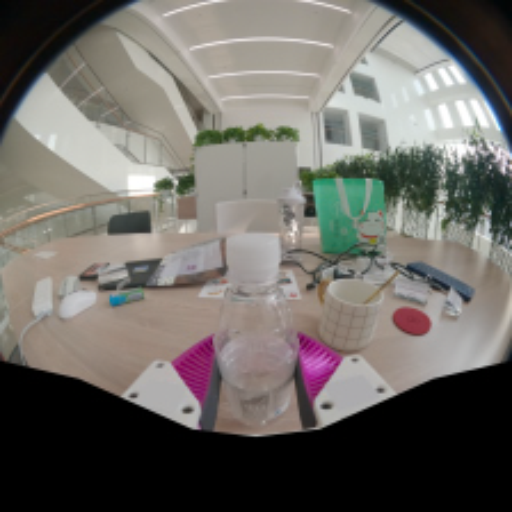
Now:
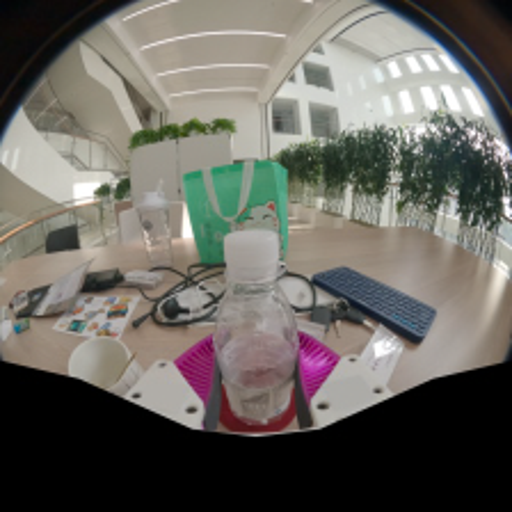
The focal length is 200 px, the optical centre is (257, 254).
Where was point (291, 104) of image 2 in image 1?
[341, 114]
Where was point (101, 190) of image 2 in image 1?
[162, 184]
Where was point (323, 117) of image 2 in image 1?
[371, 129]
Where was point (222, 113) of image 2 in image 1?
[279, 120]
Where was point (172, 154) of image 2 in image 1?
[239, 156]
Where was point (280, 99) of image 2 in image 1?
[330, 109]
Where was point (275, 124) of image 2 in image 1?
[326, 134]
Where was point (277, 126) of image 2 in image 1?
[328, 136]
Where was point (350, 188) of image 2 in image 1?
[402, 204]
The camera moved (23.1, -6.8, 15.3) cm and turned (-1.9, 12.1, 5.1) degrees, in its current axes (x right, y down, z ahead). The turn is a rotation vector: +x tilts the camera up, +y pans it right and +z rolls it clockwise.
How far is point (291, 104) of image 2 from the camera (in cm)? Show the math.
Same point in image 1: (341, 114)
Lens distortion: too large to triangulate
Estimated depth ≈ 618.9 cm
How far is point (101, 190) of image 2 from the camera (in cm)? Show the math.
Same point in image 1: (162, 184)
Lens distortion: too large to triangulate
Estimated depth ≈ 230.1 cm
